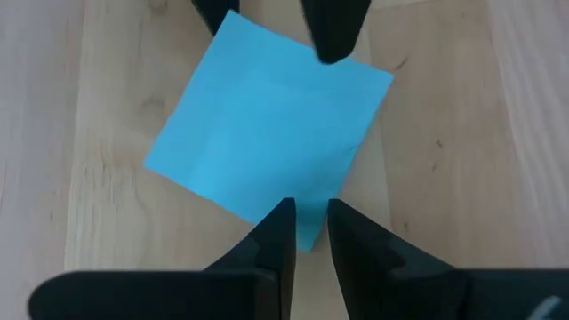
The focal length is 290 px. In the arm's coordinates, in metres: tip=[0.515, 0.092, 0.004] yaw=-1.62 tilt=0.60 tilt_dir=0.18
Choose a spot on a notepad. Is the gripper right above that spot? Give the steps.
Notepad: at (260, 139)
Going straight down, the gripper lands at: (313, 212)
Offset right in the image ≈ -0.018 m
Offset up in the image ≈ 0.027 m
Image right, in the arm's axes = (cos(yaw), sin(yaw)) = (cos(-1.62), sin(-1.62)) = (-0.049, -0.999)
Image up, in the arm's axes = (-sin(yaw), cos(yaw)) = (0.999, -0.049)
Move = offset right × image right + offset up × image up = -0.018 × (-0.049, -0.999) + 0.027 × (0.999, -0.049) = (0.028, 0.017) m
Goal = tip + move = (0.515, 0.092) + (0.028, 0.017) = (0.543, 0.109) m
Length of the move = √(0.028² + 0.017²) = 0.033 m
Lined up (within 0.02 m)? 0.033 ≥ 0.02, so no
